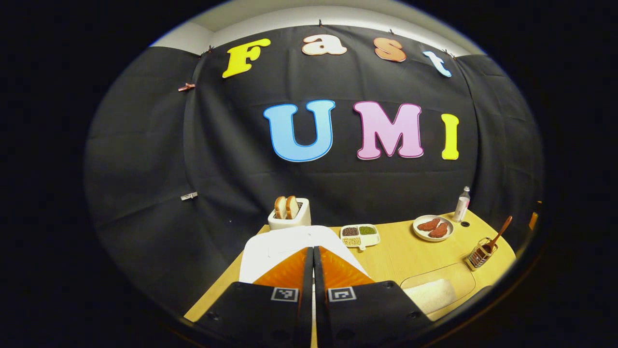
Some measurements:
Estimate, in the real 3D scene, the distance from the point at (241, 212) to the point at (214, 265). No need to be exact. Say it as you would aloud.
Forty-seven centimetres.

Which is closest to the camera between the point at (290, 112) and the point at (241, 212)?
The point at (290, 112).

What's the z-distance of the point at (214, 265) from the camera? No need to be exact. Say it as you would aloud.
Sixty-nine centimetres.

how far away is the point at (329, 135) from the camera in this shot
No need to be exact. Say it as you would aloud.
Sixty-seven centimetres.

